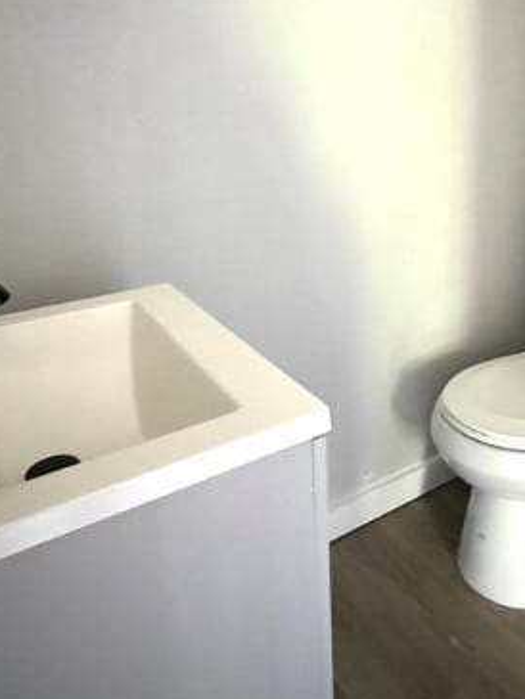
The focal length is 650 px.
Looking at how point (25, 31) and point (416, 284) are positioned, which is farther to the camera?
point (416, 284)

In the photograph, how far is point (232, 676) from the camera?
2.42ft

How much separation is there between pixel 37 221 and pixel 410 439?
115 cm

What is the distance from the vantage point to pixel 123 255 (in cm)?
125

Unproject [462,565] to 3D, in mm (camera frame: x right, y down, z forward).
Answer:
(486, 499, 1622)

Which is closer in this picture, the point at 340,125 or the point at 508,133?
the point at 340,125

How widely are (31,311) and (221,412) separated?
462 millimetres

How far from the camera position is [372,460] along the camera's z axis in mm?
1782

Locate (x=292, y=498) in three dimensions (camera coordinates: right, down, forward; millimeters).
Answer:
(34, 144, 696)

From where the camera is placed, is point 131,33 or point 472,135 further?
point 472,135

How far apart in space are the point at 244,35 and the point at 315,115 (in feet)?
0.76

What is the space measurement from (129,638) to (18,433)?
402mm

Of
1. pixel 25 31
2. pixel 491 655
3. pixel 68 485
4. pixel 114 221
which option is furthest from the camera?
pixel 491 655

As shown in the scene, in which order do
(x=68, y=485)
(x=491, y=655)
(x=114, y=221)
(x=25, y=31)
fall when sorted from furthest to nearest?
(x=491, y=655), (x=114, y=221), (x=25, y=31), (x=68, y=485)

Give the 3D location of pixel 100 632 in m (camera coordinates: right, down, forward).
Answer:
(-0.14, 0.24, 0.64)

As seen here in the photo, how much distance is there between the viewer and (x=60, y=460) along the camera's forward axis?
34.4 inches

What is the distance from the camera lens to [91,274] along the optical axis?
1233 mm

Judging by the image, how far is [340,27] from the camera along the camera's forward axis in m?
1.27

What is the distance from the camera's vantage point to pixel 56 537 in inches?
23.2

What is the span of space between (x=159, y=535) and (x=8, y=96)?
0.79 meters

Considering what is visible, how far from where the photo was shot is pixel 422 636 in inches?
59.5

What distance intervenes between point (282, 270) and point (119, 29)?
599 mm

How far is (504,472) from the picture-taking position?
133cm
